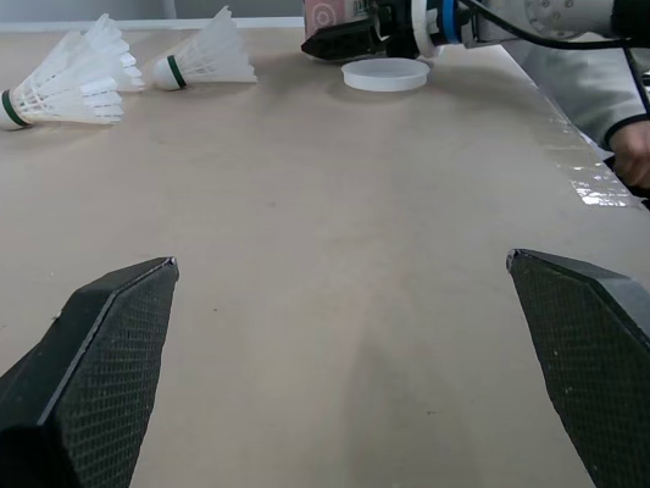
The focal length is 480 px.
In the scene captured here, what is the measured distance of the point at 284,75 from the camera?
1.373 feet

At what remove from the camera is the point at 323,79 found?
40.3 centimetres

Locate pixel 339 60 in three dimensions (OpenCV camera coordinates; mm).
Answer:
(14, -172, 446)

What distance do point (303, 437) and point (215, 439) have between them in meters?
0.02

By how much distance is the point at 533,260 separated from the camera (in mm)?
94

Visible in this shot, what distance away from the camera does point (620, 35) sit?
1.051ft

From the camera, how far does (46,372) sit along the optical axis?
2.36 inches

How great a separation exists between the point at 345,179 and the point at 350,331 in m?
0.11

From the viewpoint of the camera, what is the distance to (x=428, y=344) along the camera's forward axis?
148 millimetres

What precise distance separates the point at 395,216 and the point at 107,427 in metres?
0.16

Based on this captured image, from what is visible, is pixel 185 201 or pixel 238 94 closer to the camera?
pixel 185 201

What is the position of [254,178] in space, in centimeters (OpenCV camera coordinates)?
(-3.7, -3.4, 24.8)

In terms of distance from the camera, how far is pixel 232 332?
0.512ft

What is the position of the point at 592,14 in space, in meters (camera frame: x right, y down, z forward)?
(0.180, -0.155, 0.320)

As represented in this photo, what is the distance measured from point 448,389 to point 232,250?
4.00 inches

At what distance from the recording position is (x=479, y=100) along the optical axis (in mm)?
344

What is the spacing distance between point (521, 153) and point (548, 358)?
0.666ft

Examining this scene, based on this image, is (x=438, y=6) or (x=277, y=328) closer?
(x=277, y=328)

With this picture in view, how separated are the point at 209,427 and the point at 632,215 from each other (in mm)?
195

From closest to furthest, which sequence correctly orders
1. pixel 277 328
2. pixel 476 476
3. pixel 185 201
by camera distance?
pixel 476 476
pixel 277 328
pixel 185 201

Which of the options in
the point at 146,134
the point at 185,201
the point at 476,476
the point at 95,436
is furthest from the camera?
the point at 146,134

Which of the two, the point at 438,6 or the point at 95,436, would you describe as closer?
the point at 95,436

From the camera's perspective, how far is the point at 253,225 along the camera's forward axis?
21.1cm
